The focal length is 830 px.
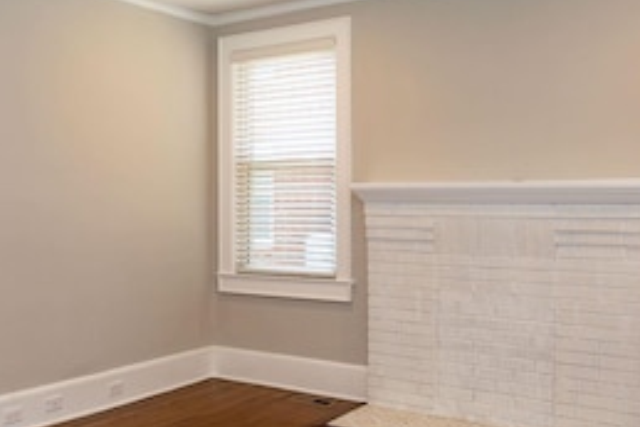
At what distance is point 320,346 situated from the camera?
551 centimetres

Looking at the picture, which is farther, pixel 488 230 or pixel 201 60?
pixel 201 60

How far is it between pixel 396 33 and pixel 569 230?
1608 mm

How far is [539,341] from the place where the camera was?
15.2 ft

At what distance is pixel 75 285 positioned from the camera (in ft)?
15.8

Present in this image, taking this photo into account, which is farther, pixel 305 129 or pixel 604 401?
pixel 305 129

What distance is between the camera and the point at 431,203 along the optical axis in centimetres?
501

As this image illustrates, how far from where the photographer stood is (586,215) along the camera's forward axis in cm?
454

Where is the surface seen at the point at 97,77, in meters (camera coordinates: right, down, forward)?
(-1.35, -0.81, 5.01)

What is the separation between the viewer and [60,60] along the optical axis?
4.74 m

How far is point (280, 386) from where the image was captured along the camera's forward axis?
5635 mm

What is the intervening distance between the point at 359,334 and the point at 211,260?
1280mm

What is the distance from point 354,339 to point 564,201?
1584mm

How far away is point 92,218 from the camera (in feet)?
16.3

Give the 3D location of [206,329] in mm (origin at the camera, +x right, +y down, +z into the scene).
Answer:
(-828, 843, 5919)

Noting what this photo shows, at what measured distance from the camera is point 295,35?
18.4 feet

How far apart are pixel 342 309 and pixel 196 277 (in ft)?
3.63

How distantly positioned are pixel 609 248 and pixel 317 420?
6.06 ft

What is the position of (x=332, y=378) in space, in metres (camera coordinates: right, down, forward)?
(0.07, 1.09, 5.44)

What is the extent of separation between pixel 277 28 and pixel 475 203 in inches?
72.9

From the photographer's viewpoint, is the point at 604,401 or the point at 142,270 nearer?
the point at 604,401
